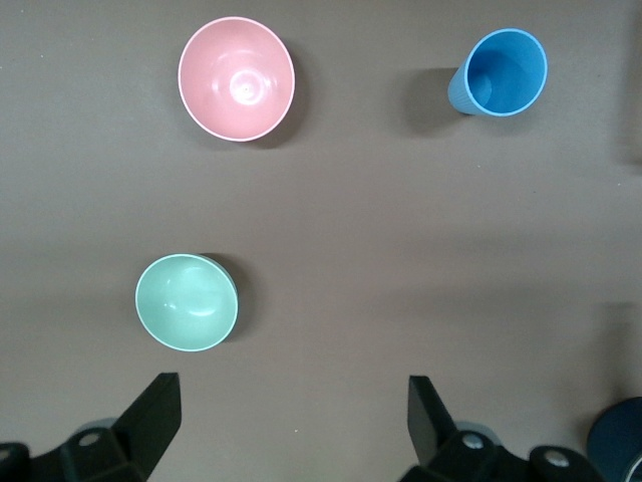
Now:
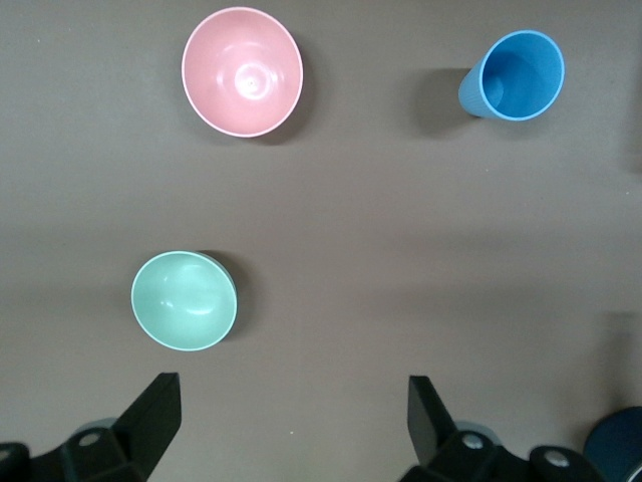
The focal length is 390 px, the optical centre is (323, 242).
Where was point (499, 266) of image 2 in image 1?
[494, 261]
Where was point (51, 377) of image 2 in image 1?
[60, 380]
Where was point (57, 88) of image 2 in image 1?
[60, 101]
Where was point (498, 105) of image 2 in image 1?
[486, 103]
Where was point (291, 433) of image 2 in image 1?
[295, 431]
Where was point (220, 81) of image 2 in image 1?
[215, 89]
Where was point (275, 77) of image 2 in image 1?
[268, 83]
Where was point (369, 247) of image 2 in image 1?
[366, 245]
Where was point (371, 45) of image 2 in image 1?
[361, 49]
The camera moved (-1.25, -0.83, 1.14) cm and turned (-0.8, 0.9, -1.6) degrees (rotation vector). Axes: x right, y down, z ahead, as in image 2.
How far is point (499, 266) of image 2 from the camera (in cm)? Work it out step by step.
In image 1: (494, 261)
Lens distortion: small
With the camera's turn undone = (494, 261) rotated by (0.8, -0.9, 1.6) degrees = (486, 260)
Disparity in x = 486 - 499 = -13 px
Pixels from centre = 486 - 323 = 163 px
Depth = (focal length * move right - pixels from centre * move ahead) / disparity = (390 * (-1.25) - 163 * 1.14) / (-13) = (-487.5 - 185.82) / (-13) = -673.32 / (-13) = 51.8 cm
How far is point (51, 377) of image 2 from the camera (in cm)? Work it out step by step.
In image 1: (60, 380)
Lens distortion: small
With the camera's turn undone = (60, 380) rotated by (0.8, -0.9, 1.6) degrees = (49, 368)
Disparity in y = 368 - 377 = -9 px, too small to triangulate
Depth ~ 58.3 cm
